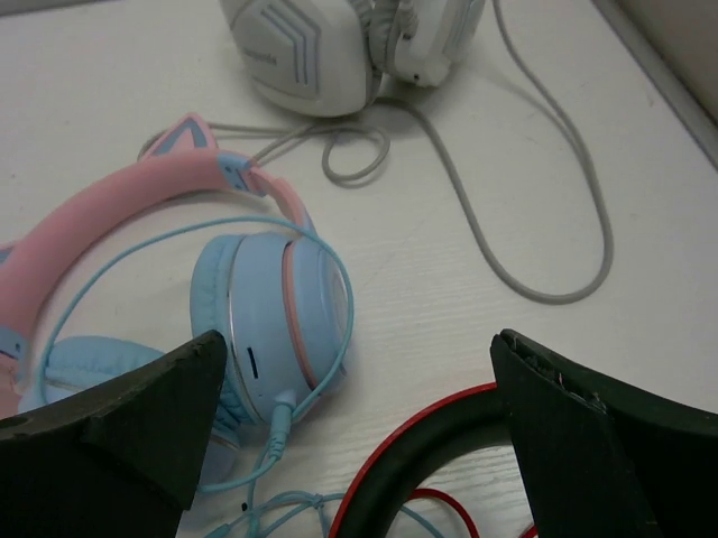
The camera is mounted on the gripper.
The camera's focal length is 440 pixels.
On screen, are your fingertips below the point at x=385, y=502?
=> No.
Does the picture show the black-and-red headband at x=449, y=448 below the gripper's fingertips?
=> Yes.
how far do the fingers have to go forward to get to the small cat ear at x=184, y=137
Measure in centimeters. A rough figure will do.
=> Estimated 17 cm.
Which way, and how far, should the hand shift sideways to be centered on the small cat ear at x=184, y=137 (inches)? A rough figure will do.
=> Close to 4 in left.
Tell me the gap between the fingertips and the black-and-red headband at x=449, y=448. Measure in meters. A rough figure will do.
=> The fingertips are 0.07 m from the black-and-red headband at x=449, y=448.
